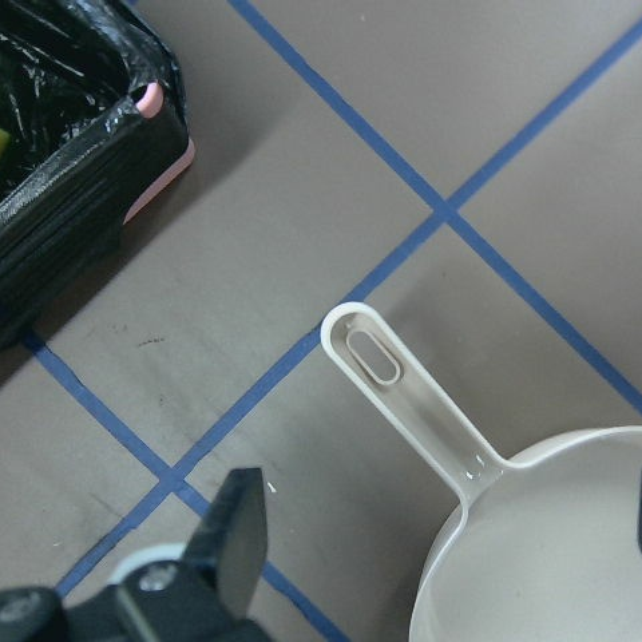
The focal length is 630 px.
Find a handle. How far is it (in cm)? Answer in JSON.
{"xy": [359, 340], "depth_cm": 39.1}
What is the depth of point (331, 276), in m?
0.39
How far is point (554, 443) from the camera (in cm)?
39.1
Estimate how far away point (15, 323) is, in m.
0.36
